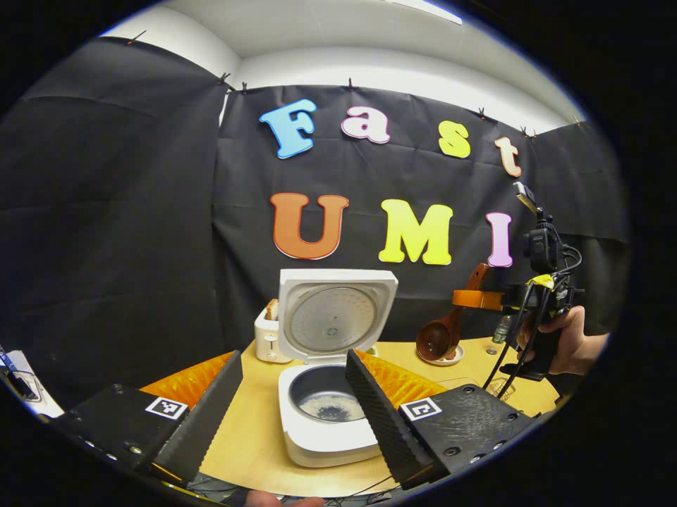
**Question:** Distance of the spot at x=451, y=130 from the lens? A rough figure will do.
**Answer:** around 34 inches

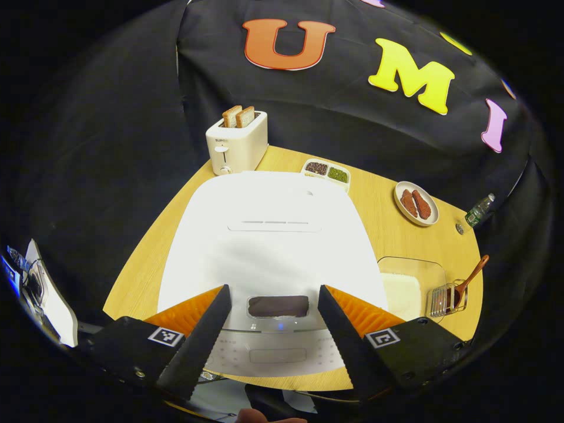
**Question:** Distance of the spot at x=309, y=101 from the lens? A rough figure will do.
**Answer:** around 22 inches

